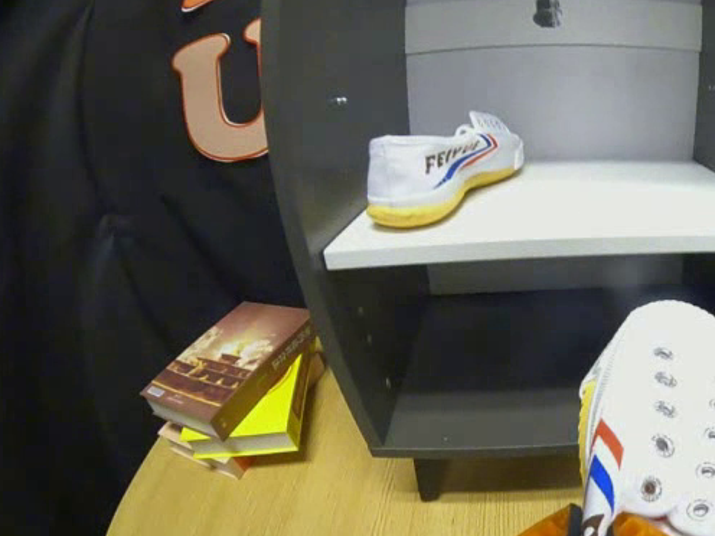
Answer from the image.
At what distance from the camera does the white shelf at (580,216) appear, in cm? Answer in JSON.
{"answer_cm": 30.3}
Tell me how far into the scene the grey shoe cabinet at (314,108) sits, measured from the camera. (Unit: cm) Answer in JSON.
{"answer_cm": 32.1}
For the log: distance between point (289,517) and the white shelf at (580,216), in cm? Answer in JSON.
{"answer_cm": 47.4}
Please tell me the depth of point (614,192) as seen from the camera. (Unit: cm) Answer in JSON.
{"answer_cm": 34.9}
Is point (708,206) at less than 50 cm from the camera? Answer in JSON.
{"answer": true}
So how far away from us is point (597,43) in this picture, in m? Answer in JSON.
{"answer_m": 0.434}
